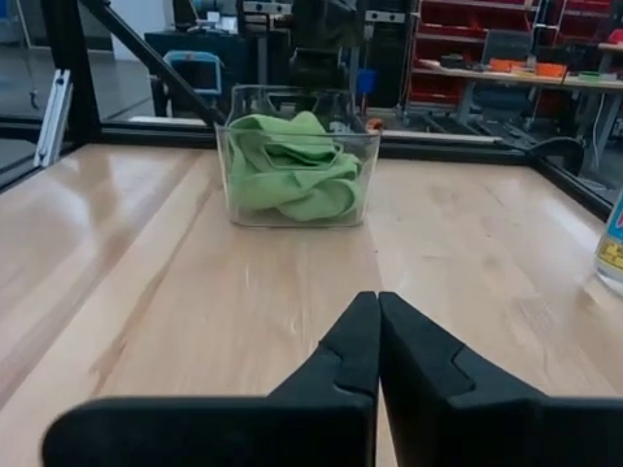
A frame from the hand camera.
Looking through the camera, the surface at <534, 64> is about 271.4cm away.
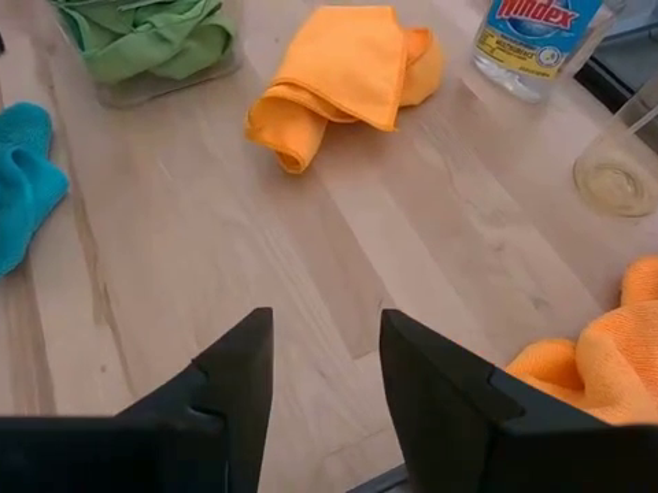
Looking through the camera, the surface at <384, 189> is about 37.9cm away.
